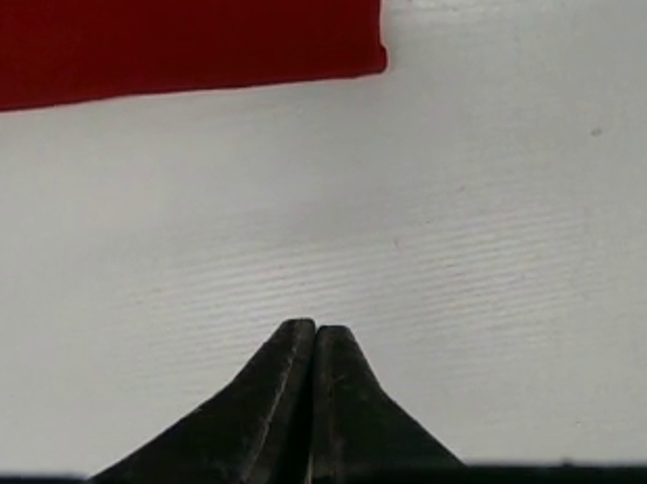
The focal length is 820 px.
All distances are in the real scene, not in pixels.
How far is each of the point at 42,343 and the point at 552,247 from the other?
182 mm

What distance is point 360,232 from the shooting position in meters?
0.28

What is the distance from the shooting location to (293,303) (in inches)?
11.23

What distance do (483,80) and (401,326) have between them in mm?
88

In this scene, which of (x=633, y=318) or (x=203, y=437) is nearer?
(x=203, y=437)

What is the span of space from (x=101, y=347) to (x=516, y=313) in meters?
0.15

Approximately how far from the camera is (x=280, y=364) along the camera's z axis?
0.389 feet

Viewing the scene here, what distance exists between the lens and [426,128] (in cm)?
26.8

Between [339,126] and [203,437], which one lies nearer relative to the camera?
[203,437]

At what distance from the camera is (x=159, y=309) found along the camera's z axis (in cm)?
28.8

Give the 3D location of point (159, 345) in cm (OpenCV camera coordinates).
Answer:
(-5.8, 3.7, 29.2)

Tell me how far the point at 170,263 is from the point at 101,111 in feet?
0.18

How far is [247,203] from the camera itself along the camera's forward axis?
27.7cm

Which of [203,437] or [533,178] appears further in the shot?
[533,178]

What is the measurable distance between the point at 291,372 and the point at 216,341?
18.0 centimetres

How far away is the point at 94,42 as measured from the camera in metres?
0.23

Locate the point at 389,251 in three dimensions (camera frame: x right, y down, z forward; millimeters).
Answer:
(23, 3, 279)

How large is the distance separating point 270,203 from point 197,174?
0.03 m

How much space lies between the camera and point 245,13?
22.5cm

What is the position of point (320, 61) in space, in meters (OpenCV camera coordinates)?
(-0.001, -0.053, 0.239)

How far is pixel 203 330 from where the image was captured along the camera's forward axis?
0.950 ft
